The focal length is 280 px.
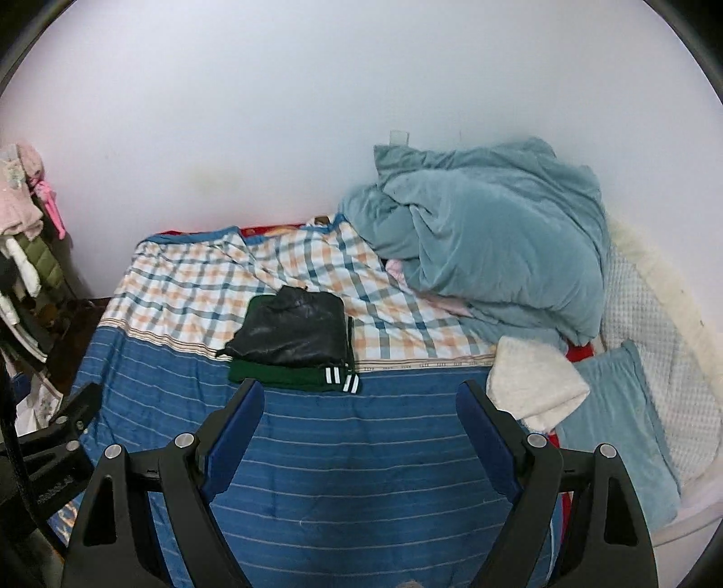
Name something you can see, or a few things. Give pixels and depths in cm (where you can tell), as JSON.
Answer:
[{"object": "jacket", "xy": [294, 330], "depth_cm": 70.2}, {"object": "green garment", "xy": [289, 376], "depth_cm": 66.9}, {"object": "teal pillow", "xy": [618, 430]}, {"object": "cream fleece", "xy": [535, 389], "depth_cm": 64.0}]

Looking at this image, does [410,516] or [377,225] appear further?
[377,225]

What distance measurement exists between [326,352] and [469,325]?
461 millimetres

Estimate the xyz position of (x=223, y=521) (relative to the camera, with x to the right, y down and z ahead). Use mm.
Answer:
(-310, 488, 422)

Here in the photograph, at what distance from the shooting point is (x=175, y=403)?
607mm

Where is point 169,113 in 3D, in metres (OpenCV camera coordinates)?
(-0.798, -0.795, 0.733)

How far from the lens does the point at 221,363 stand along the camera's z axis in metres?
0.718

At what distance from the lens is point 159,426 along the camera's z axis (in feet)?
1.801

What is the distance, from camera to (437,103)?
2.842 ft

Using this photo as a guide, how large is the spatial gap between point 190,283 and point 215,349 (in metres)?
0.361

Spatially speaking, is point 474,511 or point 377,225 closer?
point 474,511

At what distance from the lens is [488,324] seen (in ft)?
2.682

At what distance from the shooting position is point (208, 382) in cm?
67.0

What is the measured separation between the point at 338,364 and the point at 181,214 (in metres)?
1.072

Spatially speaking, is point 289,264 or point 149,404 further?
point 289,264

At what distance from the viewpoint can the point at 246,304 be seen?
88.2 centimetres

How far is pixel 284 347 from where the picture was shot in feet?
2.216

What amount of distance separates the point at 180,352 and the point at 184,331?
0.268 feet
